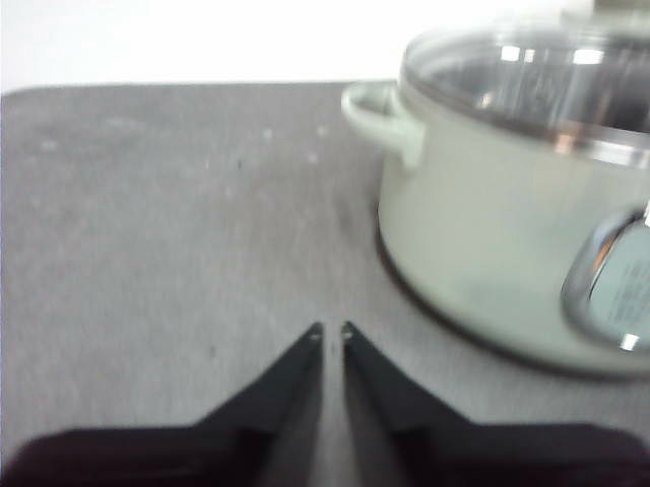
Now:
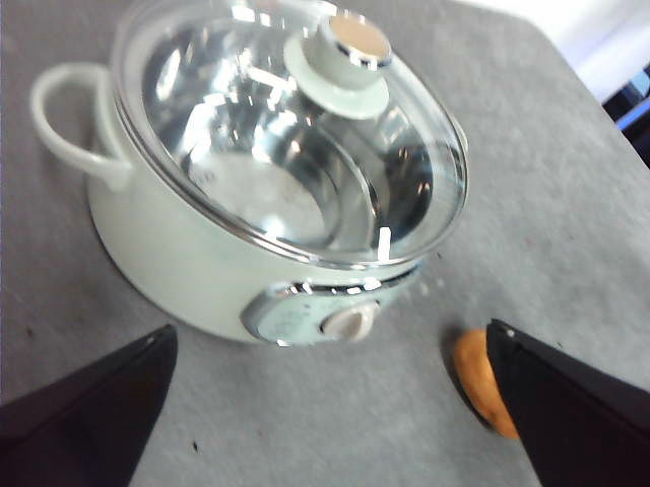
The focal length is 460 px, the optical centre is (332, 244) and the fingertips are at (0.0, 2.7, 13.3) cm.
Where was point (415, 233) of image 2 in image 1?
out of view
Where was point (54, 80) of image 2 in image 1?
[356, 92]
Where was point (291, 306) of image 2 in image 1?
[639, 250]
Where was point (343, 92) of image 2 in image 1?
[645, 15]
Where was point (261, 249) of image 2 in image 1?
[582, 160]
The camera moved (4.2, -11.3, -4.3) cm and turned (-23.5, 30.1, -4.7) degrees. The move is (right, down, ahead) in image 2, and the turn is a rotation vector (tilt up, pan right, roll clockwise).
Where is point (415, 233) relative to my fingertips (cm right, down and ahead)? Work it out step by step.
In image 1: out of view, so can't triangulate
Depth: about 28.2 cm
Right of the camera = (x - centre x) * depth / focal length = (415 - 332) * 28.2 / 460 = 5.1 cm
Down from the camera = (y - centre y) * depth / focal length = (233 - 244) * 28.2 / 460 = -0.7 cm
From the fingertips = (right, down, depth) - fingertips = (5.1, -0.7, 28.2) - (0.0, 2.7, 13.3) = (5.1, -3.4, 14.9) cm
Between the fingers? no
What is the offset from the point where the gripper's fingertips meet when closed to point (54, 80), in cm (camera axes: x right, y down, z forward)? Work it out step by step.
In image 1: (356, 92)
Lens distortion: small
With the camera's turn undone = (356, 92) rotated by (23.5, -30.1, 4.7) degrees = (89, -223)
Shift in y = -223 - 80 = -303 px
Pixels from centre = -223 - 244 = -467 px
Depth = (focal length * move down - pixels from centre * move ahead) / shift = (460 * (-11.3) - (-467) * (-4.3)) / (-303) = (-5198 - 2008.1) / (-303) = -7206.1 / (-303) = 23.8 cm
Right of the camera = (x - centre x) * depth / focal length = (54 - 332) * 23.8 / 460 = -14.4 cm
Down from the camera = (y - centre y) * depth / focal length = (80 - 244) * 23.8 / 460 = -8.5 cm
From the fingertips = (right, down, depth) - fingertips = (-14.4, -8.5, 23.8) - (0.0, 2.7, 13.3) = (-14.4, -11.2, 10.5) cm
Between the fingers? no
